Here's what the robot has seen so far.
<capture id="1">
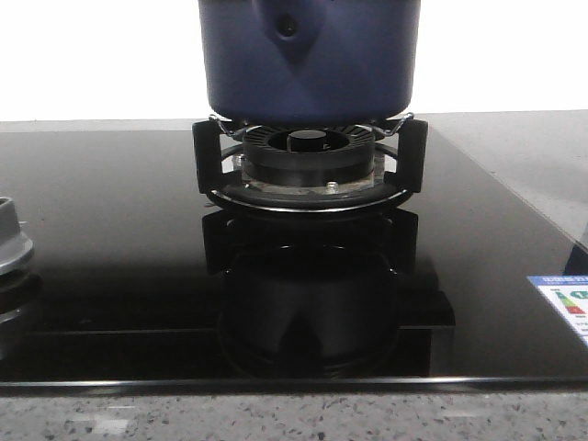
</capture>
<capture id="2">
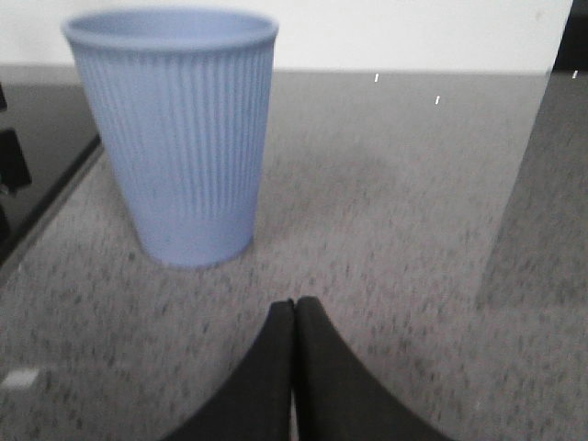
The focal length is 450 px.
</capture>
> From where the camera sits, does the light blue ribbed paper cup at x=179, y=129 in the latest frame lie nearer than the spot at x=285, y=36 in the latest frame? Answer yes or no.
yes
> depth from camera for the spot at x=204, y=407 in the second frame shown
0.070 metres
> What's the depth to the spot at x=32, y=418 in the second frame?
0.147 metres
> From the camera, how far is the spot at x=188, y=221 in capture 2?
0.196 metres
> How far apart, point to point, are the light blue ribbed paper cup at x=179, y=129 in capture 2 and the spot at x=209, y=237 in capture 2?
0.059 metres
